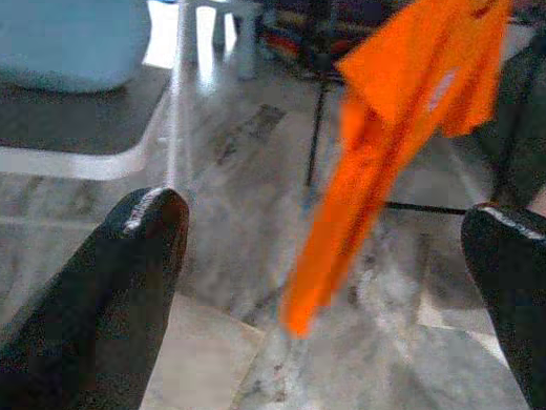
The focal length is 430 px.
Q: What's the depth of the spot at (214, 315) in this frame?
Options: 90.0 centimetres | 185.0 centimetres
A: 90.0 centimetres
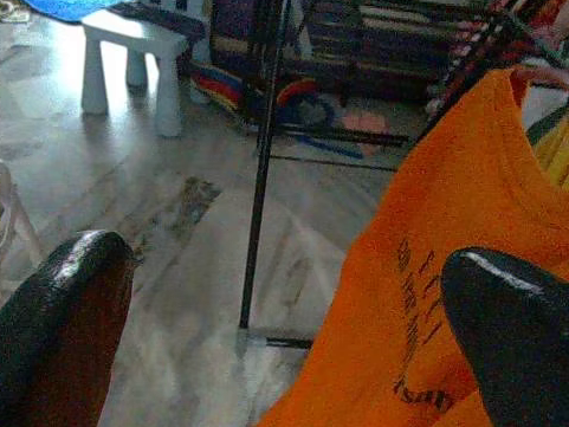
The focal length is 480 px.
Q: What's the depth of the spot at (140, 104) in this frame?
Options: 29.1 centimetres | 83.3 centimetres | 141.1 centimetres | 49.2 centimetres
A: 141.1 centimetres
